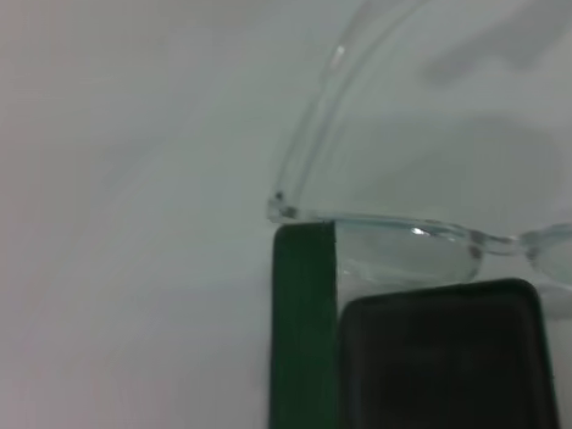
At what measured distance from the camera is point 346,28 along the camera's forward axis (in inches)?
12.34

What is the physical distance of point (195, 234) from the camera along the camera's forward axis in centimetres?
29.0

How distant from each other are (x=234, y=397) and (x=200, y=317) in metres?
0.034

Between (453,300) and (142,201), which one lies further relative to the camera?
(142,201)

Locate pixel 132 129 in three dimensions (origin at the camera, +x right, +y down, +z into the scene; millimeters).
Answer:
(-66, -37, 324)

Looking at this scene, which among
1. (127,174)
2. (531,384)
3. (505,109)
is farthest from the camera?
(127,174)

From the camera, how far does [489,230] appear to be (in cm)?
25.3

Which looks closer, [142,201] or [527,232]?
[527,232]

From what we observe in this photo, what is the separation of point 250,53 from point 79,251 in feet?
0.362

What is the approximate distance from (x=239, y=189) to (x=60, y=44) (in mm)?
133

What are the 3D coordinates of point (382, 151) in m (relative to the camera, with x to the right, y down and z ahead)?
(0.037, -0.024, 0.281)

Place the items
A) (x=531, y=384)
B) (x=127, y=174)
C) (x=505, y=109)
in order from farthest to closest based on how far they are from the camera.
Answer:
1. (x=127, y=174)
2. (x=505, y=109)
3. (x=531, y=384)

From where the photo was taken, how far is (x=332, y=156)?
0.941 ft

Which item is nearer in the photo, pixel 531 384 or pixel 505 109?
pixel 531 384

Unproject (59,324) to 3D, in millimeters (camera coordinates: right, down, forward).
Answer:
(-87, 42, 290)

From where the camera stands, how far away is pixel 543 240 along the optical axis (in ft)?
0.808

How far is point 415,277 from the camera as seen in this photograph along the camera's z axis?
0.253 m

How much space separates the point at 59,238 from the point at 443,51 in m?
0.173

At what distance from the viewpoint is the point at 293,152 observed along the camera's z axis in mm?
293

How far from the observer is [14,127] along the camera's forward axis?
0.346m

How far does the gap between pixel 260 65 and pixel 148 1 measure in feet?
0.250

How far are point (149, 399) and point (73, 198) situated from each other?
9.8 cm

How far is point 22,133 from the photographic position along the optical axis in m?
0.342
